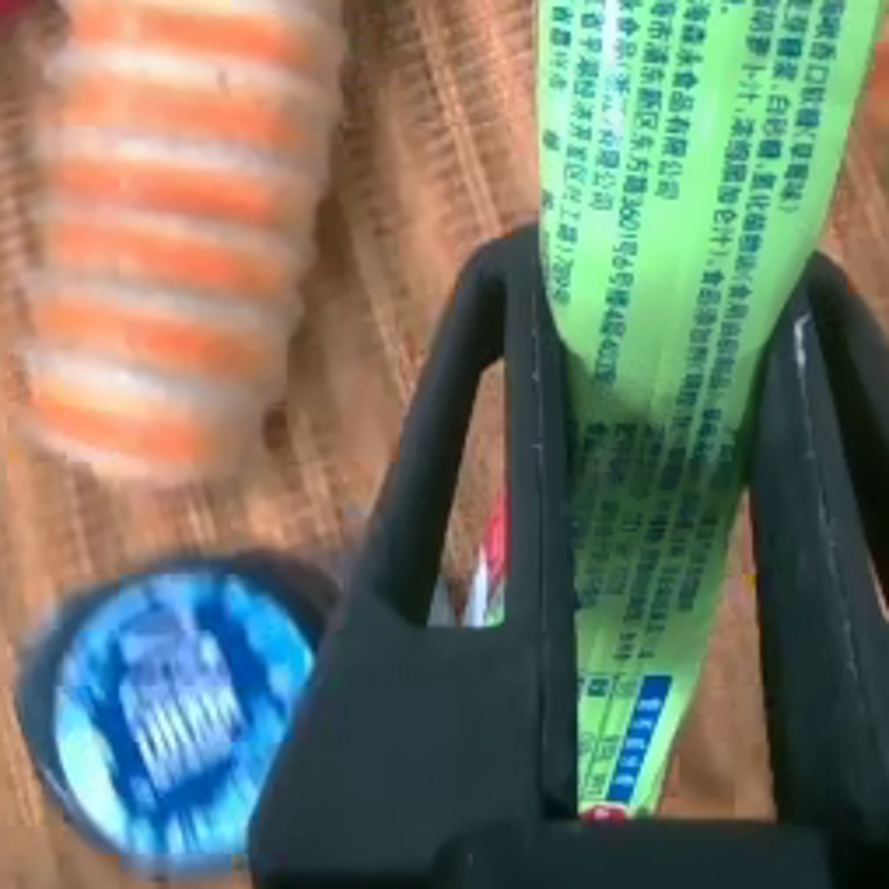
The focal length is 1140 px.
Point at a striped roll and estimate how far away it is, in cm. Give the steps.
Location: (197, 68)
Edges: (39, 137), (328, 172)
Apparent span = sqrt((328 - 39)^2 + (172 - 137)^2) = 291 px
Actual span ≈ 6.4 cm
Depth = focal length * actual span / apparent span = 1140 * 6.4 / 291 = 25.1 cm
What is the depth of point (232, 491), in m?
0.27
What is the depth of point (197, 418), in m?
0.24
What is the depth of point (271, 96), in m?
0.24
